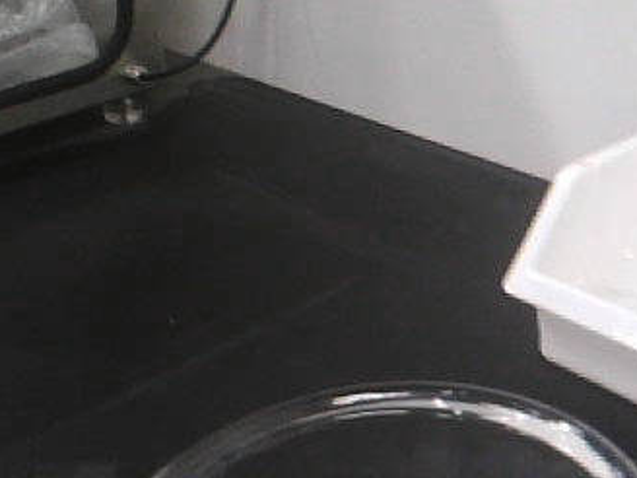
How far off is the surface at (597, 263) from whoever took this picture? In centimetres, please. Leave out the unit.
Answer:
57.2
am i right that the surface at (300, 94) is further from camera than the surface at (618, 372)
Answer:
Yes
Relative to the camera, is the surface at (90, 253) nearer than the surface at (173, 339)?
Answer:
No
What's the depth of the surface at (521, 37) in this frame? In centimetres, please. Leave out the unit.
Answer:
77.7
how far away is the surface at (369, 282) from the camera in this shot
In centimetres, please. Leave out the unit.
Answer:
67.3
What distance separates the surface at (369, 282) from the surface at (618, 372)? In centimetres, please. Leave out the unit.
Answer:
20.2
